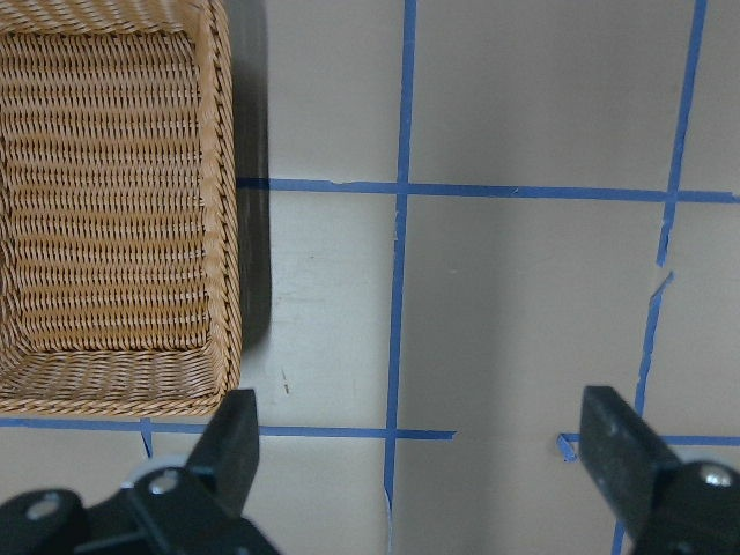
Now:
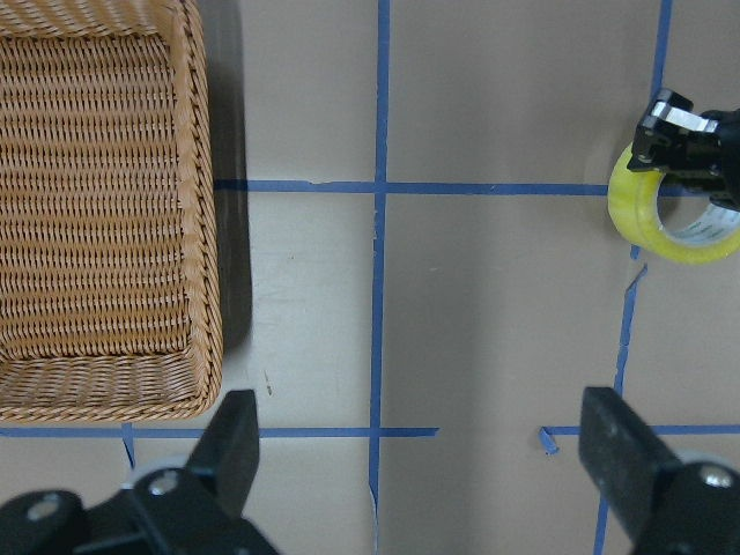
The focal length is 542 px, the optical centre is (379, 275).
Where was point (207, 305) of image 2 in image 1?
[227, 303]
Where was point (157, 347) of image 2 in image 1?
[177, 343]
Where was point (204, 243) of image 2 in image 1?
[225, 241]
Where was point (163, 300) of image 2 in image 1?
[184, 296]
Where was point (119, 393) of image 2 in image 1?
[139, 388]
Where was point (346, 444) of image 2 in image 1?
[362, 445]
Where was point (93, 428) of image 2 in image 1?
[112, 421]
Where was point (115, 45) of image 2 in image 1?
[141, 42]
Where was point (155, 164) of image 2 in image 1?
[178, 162]
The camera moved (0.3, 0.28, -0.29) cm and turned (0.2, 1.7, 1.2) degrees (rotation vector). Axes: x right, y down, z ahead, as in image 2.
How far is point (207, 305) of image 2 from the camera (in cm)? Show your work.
Match in image 1: (227, 303)
Lens distortion: small
Corrected for the turn = (227, 303) rotated by (-0.2, -1.7, -1.2) degrees = (210, 309)
Parallax in y = 309 - 305 = 4 px, too small to triangulate
Depth ~ 42.0 cm
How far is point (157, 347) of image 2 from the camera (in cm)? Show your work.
Match in image 1: (177, 343)
Lens distortion: small
Corrected for the turn = (177, 343) rotated by (-0.2, -1.7, -1.2) degrees = (160, 350)
Parallax in x = 160 - 157 = 3 px, too small to triangulate
Depth ~ 48.0 cm
